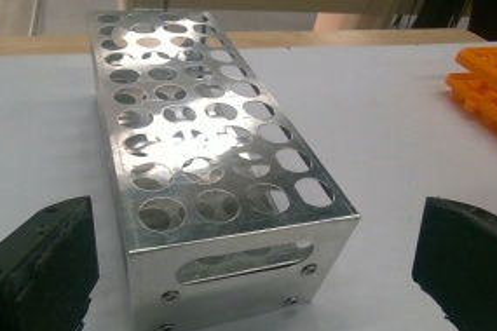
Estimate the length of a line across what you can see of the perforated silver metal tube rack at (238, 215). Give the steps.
Actual size ≈ 9.9 cm
Edges: (113, 177), (306, 146)
Size in pixels = sqrt((306 - 113)^2 + (177 - 146)^2) = 195 px
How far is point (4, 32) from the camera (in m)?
1.918
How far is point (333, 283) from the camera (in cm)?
23.0
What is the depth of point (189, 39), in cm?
27.8
